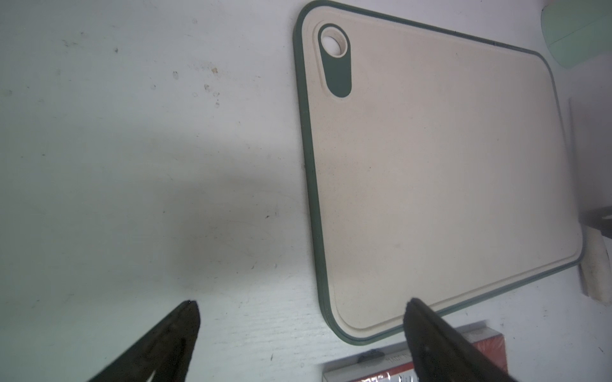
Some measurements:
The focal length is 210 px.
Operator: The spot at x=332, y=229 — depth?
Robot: Maybe 178 mm.
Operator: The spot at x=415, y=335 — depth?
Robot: Maybe 87 mm.
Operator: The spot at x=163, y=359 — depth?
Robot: Maybe 72 mm.
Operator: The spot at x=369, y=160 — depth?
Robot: Maybe 197 mm.
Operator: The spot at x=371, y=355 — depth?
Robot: Maybe 179 mm.
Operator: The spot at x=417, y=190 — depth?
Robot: Maybe 211 mm.
